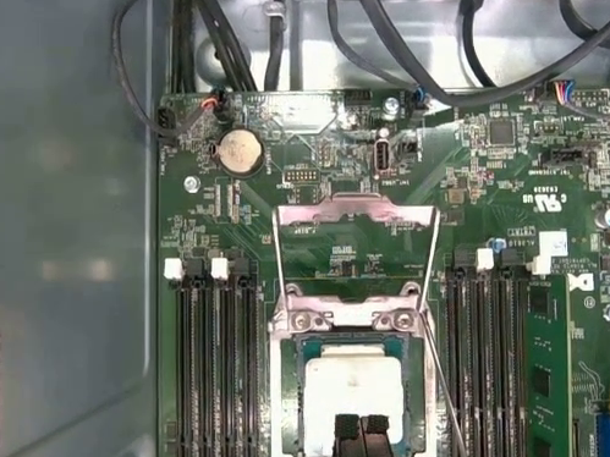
Between the surface at [595, 425] and the surface at [520, 44], the one more in the foreground is the surface at [595, 425].
The photo places the surface at [260, 148] at a depth of 22.7 cm.
As the crow flies, the surface at [260, 148] to the surface at [350, 213] is 5.1 cm.
